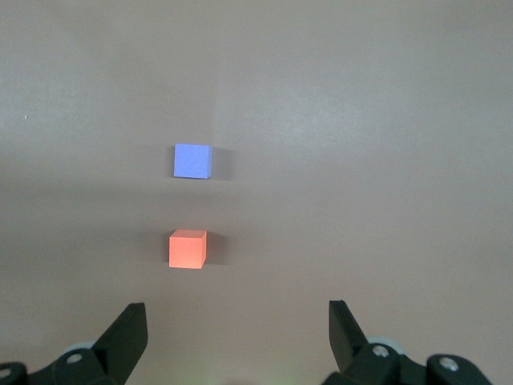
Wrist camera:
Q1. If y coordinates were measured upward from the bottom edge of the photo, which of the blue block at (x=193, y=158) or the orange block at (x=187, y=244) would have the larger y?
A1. the blue block

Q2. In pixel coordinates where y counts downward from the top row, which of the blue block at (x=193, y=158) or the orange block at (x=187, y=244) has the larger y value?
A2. the orange block

